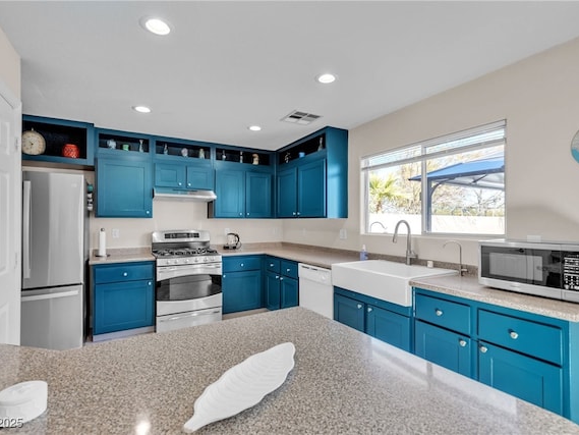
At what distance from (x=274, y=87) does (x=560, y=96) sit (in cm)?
187

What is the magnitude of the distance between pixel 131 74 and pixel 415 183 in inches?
99.3

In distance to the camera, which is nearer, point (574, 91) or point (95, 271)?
point (574, 91)

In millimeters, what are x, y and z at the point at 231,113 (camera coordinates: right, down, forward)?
(-566, -1014, 2991)

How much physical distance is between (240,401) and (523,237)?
2.17m

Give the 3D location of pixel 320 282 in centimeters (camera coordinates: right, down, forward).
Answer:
(30, 64, 301)

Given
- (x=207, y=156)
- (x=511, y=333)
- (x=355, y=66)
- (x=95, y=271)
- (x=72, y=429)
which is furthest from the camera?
(x=207, y=156)

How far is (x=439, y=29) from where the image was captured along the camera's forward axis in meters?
1.67

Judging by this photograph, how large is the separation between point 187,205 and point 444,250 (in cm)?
325

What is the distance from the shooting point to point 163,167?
3.83 meters

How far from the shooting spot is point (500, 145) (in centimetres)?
222

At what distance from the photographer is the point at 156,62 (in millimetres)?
2026

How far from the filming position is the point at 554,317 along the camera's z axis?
1441 mm

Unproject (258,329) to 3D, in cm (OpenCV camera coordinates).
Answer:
(-12, 46, 125)

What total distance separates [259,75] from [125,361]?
1.95 m

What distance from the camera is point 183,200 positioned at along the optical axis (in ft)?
13.7

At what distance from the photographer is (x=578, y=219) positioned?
5.84 feet

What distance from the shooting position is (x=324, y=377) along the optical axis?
854 millimetres

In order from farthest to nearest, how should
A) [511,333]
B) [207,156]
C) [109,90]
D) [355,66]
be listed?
[207,156]
[109,90]
[355,66]
[511,333]

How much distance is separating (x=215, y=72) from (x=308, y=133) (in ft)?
5.62

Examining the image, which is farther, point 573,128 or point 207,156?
point 207,156

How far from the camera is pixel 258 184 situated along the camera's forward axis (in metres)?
4.47

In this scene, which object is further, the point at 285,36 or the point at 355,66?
the point at 355,66
